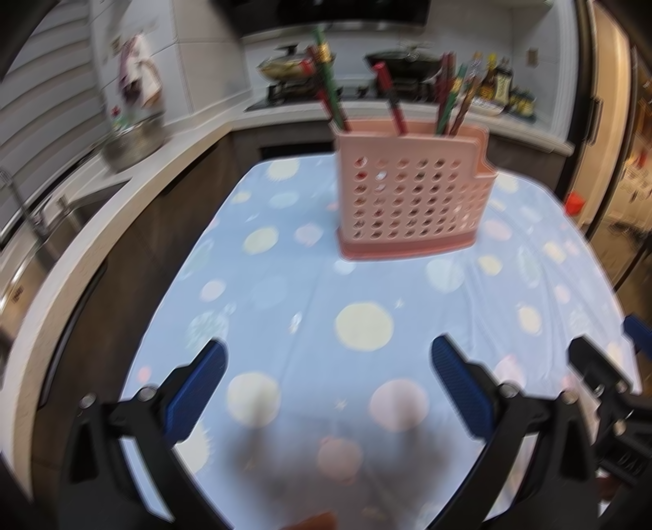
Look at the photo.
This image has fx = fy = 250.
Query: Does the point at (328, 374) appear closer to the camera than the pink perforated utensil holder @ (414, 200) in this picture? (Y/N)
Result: Y
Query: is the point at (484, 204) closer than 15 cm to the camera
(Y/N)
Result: N
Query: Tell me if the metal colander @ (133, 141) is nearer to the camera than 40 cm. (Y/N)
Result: N
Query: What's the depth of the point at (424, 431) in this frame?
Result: Around 15.5 cm
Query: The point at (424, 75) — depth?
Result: Around 71.1 cm
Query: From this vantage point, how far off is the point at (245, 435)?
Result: Around 16.2 cm
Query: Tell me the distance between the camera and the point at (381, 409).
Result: Around 17.4 cm
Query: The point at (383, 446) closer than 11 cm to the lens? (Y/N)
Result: N
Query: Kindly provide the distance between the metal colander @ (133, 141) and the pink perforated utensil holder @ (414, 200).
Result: Around 76.2 cm
